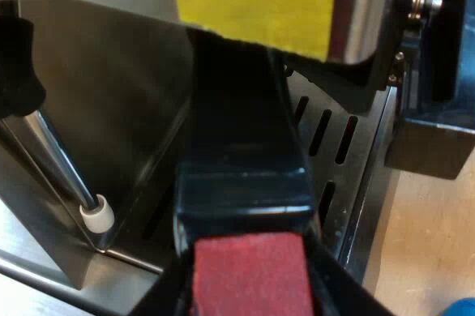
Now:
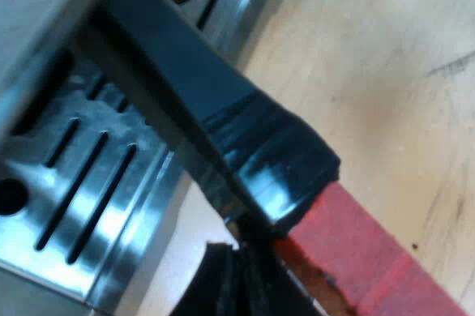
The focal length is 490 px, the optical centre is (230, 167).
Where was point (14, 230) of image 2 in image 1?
hidden
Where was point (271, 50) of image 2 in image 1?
hidden
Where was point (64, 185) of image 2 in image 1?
hidden
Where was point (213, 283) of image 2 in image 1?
on the gripper
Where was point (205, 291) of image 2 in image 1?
on the gripper
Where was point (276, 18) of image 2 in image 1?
hidden
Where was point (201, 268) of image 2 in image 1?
on the gripper
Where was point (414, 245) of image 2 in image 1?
out of view
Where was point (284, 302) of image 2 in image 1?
on the gripper
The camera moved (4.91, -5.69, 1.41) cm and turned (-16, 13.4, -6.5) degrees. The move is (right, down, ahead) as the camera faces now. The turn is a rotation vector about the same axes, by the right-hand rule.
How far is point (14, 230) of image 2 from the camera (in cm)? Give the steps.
Same point in image 1: hidden, so can't triangulate
Depth by eye: about 22.3 cm
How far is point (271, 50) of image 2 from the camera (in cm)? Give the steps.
Same point in image 1: hidden, so can't triangulate
Depth by eye: about 35.7 cm
